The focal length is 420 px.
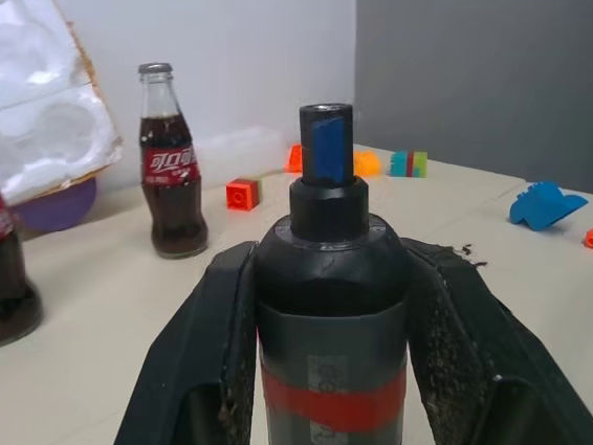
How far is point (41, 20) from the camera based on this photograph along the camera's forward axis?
0.42m

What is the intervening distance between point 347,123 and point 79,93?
46.4cm

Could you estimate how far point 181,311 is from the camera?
71 millimetres

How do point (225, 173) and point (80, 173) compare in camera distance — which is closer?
point (80, 173)

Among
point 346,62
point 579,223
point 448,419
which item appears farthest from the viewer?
point 346,62

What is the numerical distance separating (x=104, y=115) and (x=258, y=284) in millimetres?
456

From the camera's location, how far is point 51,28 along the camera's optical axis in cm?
42.4

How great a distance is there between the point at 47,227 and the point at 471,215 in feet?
1.62

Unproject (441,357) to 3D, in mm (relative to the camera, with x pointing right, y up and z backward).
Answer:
(25, -23, -71)

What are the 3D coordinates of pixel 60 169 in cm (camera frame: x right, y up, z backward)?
(-25.8, 5.9, -44.6)

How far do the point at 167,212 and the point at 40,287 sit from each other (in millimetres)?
130

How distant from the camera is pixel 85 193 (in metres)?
0.49

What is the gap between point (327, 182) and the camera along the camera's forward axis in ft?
0.26

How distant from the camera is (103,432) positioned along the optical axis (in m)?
0.23

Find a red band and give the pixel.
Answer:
(333, 405)

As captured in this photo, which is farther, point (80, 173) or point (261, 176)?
point (261, 176)

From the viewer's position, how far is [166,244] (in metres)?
0.41

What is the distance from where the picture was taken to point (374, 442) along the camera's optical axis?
0.297 feet
